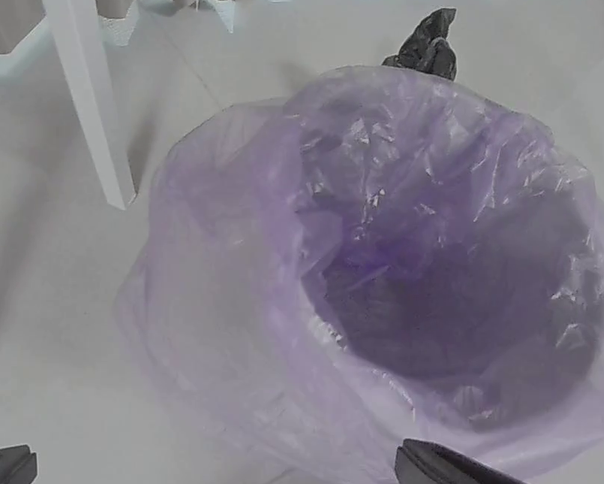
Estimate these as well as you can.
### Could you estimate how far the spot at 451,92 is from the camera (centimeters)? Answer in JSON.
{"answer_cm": 26.7}

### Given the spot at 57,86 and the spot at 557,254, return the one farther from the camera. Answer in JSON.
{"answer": "spot at 57,86"}

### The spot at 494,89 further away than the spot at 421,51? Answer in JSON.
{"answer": true}

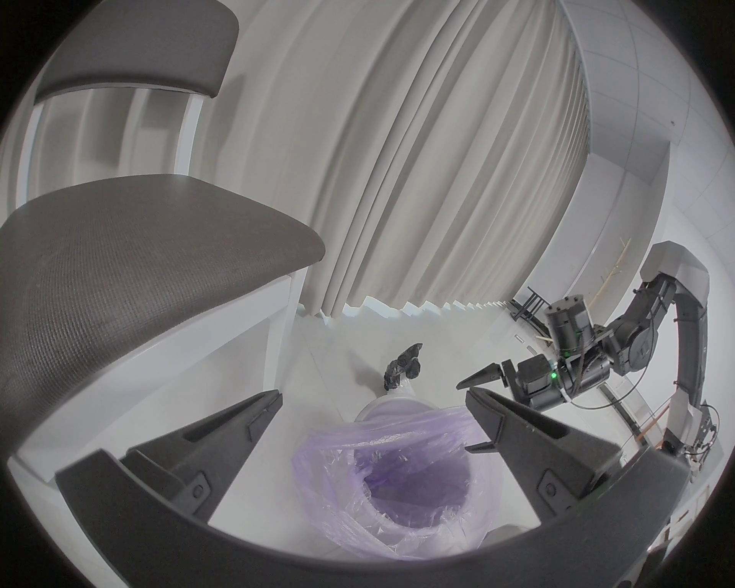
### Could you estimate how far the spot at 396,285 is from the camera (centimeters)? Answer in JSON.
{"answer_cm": 97.3}

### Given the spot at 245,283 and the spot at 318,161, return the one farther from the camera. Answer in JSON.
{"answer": "spot at 318,161"}

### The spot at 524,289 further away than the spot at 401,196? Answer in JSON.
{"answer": true}

